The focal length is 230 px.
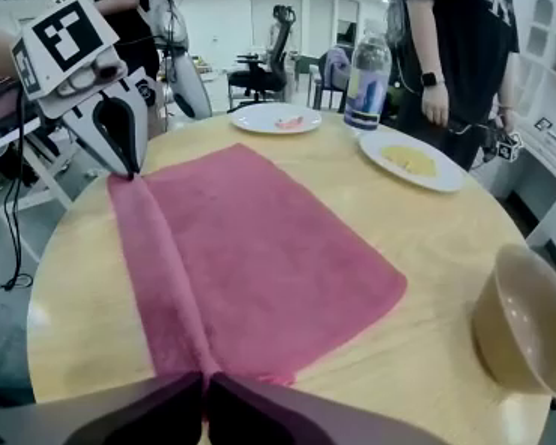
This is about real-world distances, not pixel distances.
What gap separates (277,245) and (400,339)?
4.58 inches

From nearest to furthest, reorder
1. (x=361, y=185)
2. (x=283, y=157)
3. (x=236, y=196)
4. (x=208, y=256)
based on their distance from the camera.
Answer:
(x=208, y=256), (x=236, y=196), (x=361, y=185), (x=283, y=157)

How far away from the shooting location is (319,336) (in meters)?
0.139

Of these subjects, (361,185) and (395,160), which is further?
(395,160)

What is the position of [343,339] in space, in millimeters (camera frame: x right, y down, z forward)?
(46, 74, 139)

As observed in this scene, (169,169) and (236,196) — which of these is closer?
(236,196)

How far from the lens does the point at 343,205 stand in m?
0.240

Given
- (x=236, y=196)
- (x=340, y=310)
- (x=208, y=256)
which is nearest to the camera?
(x=340, y=310)

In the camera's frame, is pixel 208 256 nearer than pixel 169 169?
Yes

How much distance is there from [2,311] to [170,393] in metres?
1.712

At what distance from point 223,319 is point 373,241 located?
148 millimetres

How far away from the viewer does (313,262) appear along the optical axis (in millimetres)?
183

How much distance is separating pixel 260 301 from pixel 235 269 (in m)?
0.033

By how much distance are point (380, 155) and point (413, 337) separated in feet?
0.810

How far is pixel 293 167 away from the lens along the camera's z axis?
0.943 ft

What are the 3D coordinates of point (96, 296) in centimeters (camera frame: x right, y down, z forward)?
(-14.5, 5.8, 13.7)

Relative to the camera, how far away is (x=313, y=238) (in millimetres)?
203

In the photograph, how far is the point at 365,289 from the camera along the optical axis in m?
0.169

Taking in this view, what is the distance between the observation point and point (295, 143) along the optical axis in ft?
1.112

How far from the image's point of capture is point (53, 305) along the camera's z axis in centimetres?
12.2

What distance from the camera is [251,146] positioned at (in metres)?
0.326

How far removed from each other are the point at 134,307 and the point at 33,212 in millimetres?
2263

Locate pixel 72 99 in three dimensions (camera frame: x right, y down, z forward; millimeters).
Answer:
(-191, -136, 157)
